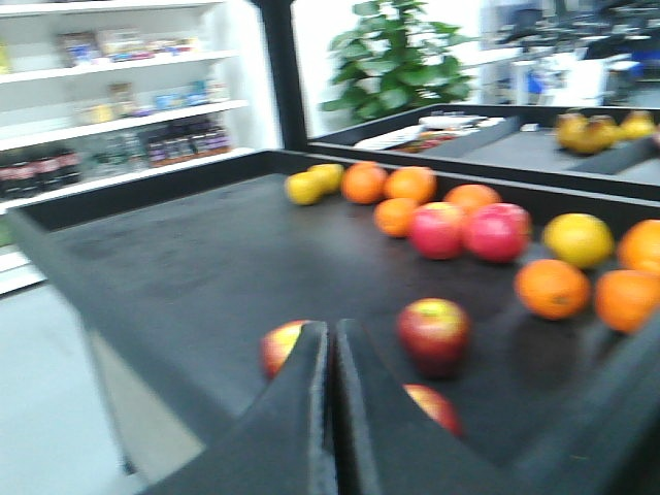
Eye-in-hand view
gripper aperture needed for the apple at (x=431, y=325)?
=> 7 centimeters
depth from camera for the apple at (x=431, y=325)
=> 52 centimeters
